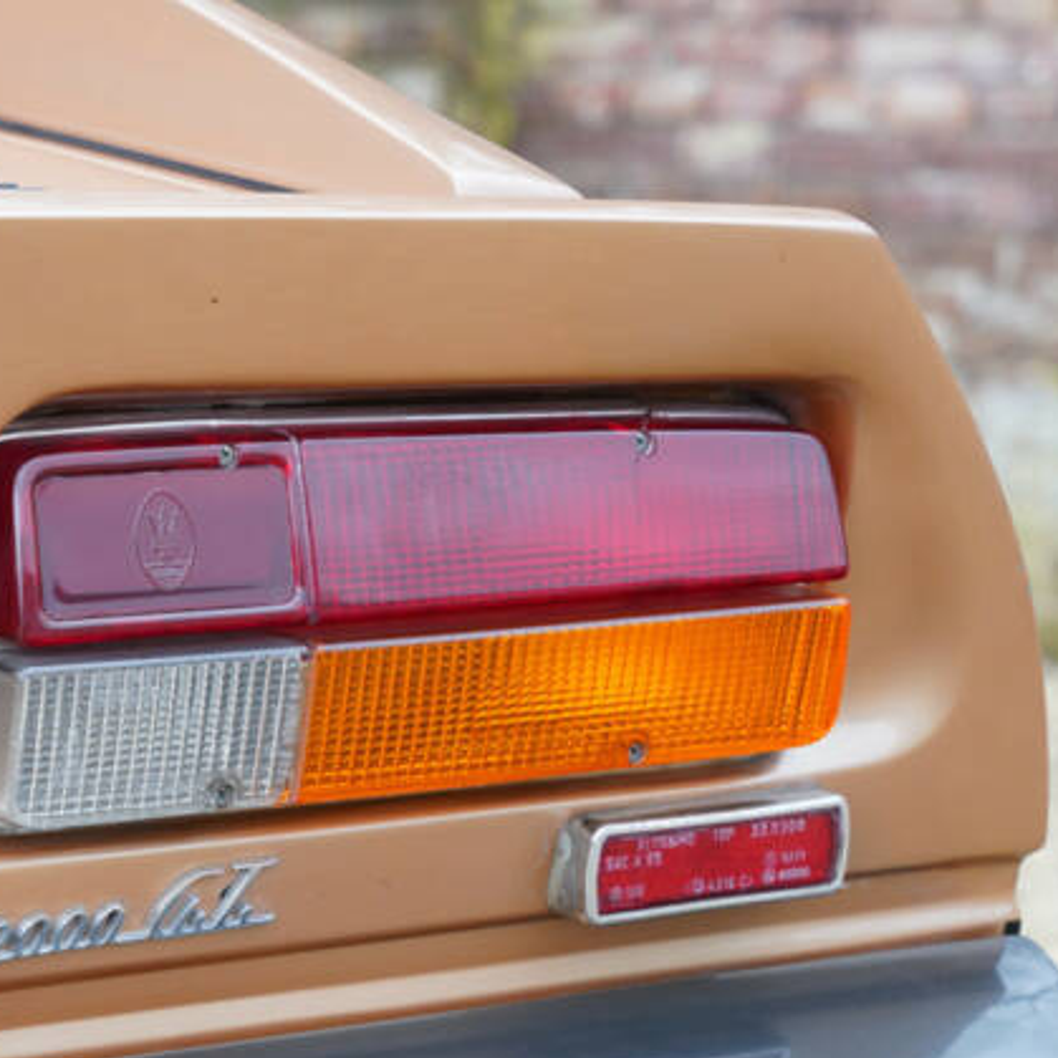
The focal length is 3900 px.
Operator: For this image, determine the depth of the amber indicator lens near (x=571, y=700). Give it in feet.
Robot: 5.2 feet.
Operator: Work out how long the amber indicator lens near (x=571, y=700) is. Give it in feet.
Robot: 0.7 feet.
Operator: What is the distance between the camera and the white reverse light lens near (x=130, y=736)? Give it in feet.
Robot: 4.9 feet.
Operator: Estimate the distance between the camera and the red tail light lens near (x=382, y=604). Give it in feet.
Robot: 5.0 feet.
